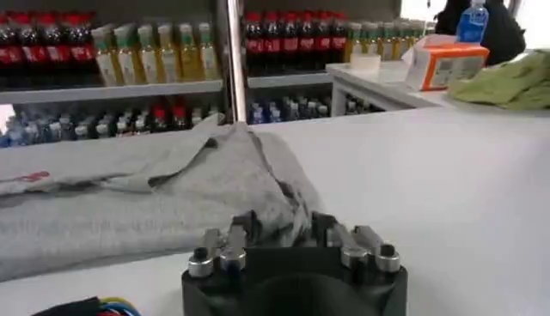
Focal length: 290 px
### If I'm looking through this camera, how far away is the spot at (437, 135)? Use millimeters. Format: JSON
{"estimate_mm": 356}

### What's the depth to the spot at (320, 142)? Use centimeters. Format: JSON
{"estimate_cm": 32.7}

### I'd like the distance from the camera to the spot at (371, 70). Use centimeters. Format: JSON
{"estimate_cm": 90.5}

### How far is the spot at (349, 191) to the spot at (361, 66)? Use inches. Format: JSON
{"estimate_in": 31.4}

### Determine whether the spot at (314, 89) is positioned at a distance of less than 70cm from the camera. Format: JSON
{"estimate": false}

